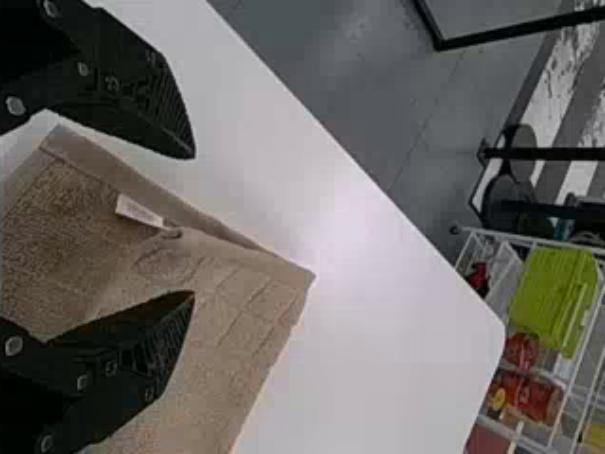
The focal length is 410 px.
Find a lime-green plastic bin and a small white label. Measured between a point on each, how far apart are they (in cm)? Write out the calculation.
Lime-green plastic bin: at (554, 296), depth ~ 140.7 cm
Small white label: at (131, 210), depth ~ 20.6 cm
Gap in the image plane ~ 87.8 cm
Depth gap = 140.7 - 20.6 = 120.1 cm
Straight-line distance = sqrt(gap in the image plane**2 + depth gap**2) = sqrt(87.8**2 + 120.1**2) = 148.8 cm
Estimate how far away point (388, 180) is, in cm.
154.6
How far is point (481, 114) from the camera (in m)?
1.892
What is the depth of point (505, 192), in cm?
205.5
